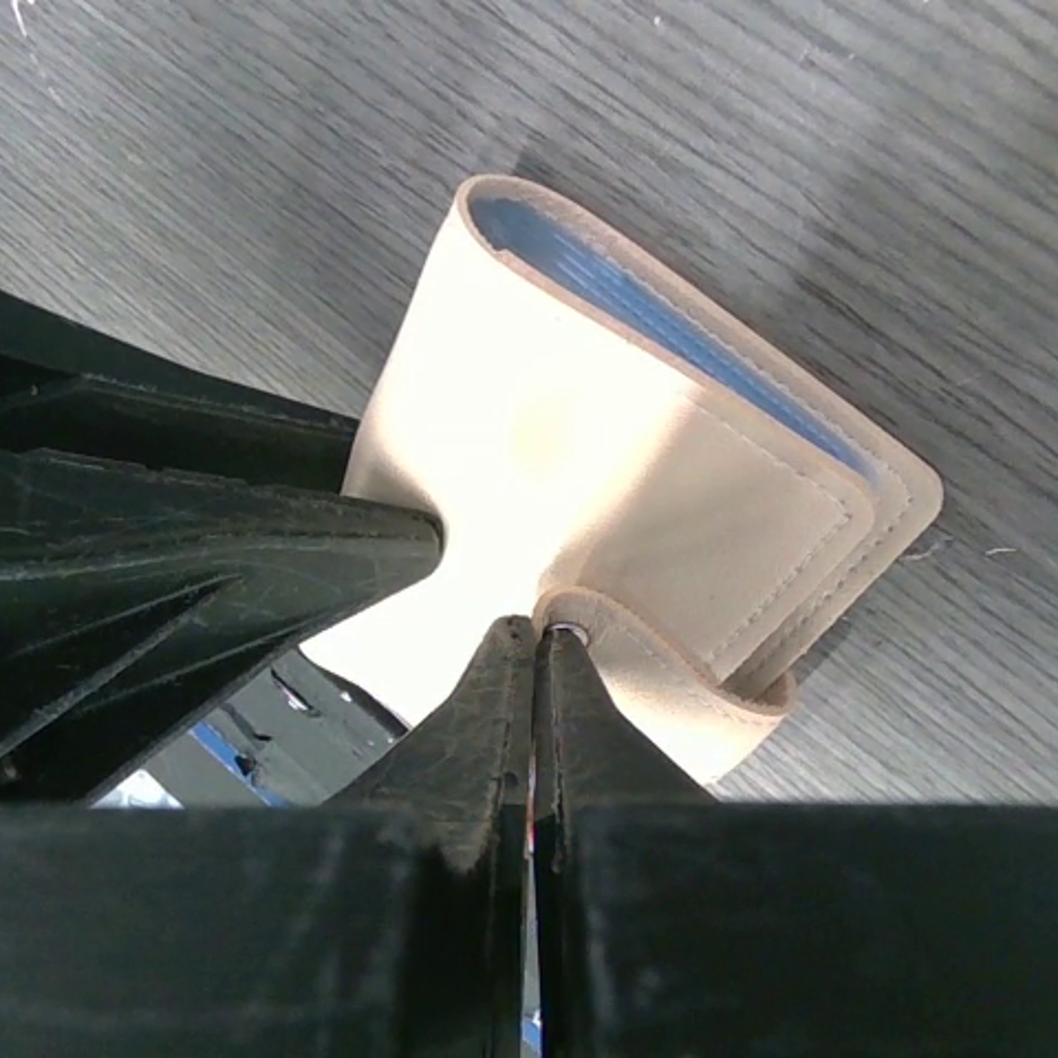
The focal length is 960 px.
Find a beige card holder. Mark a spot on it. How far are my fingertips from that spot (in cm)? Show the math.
Where the fingertips would meet: at (536, 640), depth ≈ 14.9 cm
Beige card holder: at (677, 505), depth ≈ 12.9 cm
Ahead = object depth - fingertip depth = 12.9 - 14.9 = -2.0 cm
Right of the fingertips ≈ 1.9 cm
Down from the fingertips ≈ -2.0 cm
Straight-line distance = √(ahead² + right² + down²) = √((-2.0)² + 1.9² + (-2.0)²) = 3.4 cm
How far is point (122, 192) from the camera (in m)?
0.188
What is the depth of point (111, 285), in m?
0.204
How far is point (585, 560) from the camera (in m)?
0.141
